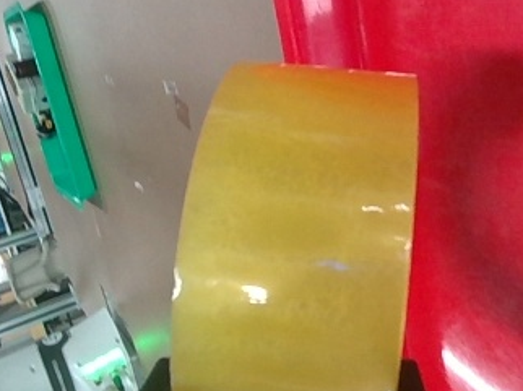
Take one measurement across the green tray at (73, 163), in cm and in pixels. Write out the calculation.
Actual size ≈ 31.8 cm
Edge pixels: (23, 9), (81, 207)
Size in pixels = √((81 − 23)² + (207 − 9)²) = 206 px
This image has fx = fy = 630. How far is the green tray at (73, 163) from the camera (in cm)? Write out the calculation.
Distance from the camera = focal length × actual size / size in pixels = 630 × 31.8 / 206 = 97.3 cm
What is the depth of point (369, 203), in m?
0.118
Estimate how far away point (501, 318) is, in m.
0.257
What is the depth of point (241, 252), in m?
0.119
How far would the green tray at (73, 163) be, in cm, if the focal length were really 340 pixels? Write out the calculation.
Distance from the camera = focal length × actual size / size in pixels = 340 × 31.8 / 206 = 52.5 cm
